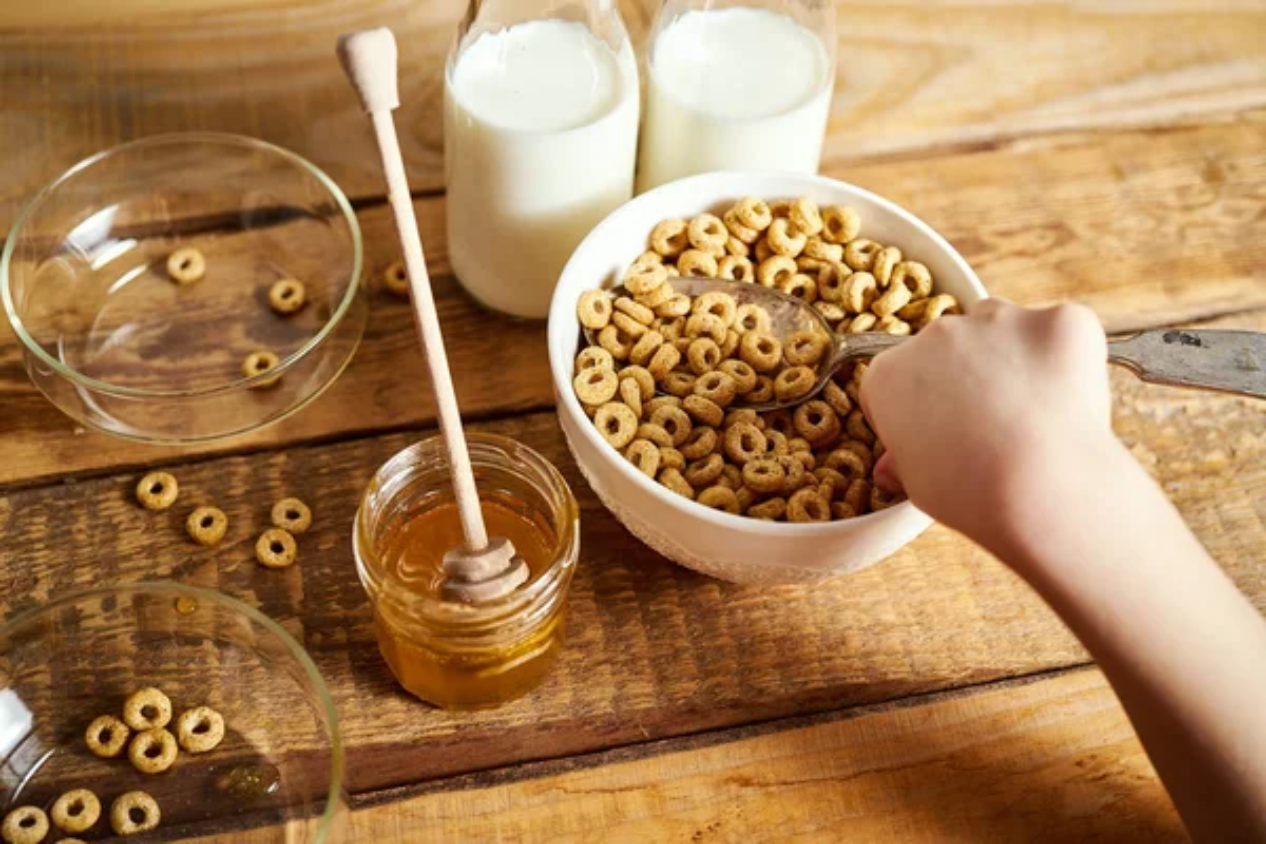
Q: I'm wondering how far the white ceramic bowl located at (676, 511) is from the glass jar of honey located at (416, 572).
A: around 85mm
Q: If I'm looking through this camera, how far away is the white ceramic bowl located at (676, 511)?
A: around 578mm
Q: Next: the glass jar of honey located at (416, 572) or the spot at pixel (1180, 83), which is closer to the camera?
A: the glass jar of honey located at (416, 572)
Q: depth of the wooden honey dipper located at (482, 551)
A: around 590mm
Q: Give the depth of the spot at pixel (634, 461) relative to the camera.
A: around 599mm
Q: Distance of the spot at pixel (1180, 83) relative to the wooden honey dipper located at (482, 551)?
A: around 351mm
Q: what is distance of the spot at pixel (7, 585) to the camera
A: around 623mm
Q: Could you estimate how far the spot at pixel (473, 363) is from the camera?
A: around 681mm
